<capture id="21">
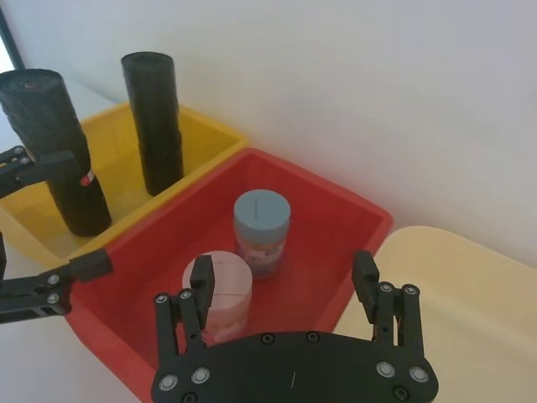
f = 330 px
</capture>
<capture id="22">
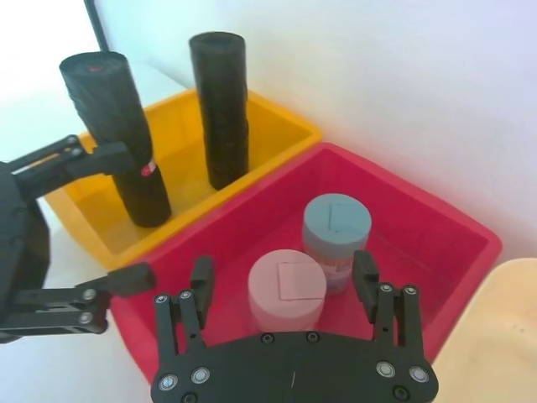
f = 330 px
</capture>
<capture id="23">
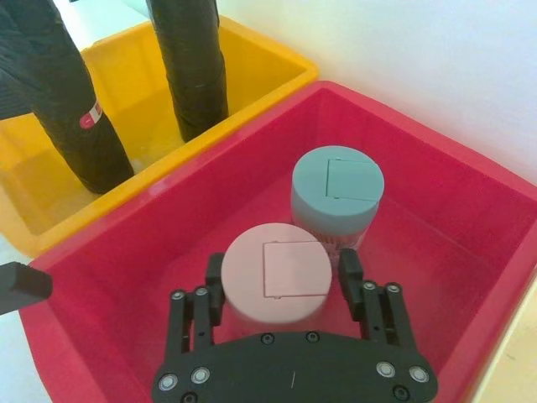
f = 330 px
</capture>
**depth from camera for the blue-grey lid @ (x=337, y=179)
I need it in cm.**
16.7 cm.

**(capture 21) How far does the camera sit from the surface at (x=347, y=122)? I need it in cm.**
33.4 cm.

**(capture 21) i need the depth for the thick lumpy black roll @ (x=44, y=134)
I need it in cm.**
Somewhere near 25.7 cm.

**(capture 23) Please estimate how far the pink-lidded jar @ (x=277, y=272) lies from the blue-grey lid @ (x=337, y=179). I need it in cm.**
The distance is about 5.6 cm.

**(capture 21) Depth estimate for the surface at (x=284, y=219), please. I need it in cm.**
That's 27.8 cm.

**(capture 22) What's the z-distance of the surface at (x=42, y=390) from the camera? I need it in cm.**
I'd estimate 24.0 cm.

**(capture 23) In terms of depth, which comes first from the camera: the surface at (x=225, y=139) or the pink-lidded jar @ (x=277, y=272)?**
The pink-lidded jar @ (x=277, y=272) is the nearer one.

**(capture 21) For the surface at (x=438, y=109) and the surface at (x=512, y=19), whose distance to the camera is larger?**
The surface at (x=438, y=109), it's more distant.

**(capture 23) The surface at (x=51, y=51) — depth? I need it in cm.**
It's about 18.1 cm away.

